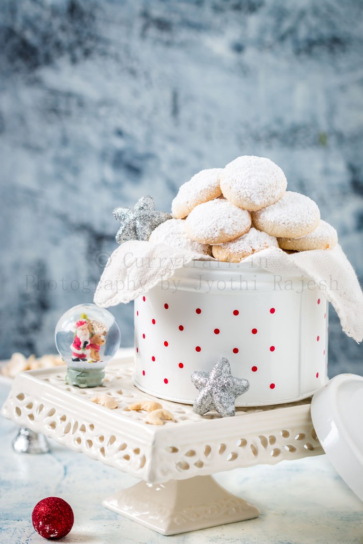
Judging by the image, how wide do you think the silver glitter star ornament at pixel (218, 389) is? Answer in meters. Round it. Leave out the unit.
0.04
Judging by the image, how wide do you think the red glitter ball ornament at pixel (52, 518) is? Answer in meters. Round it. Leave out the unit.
0.03
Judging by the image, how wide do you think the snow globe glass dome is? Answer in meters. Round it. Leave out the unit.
0.05
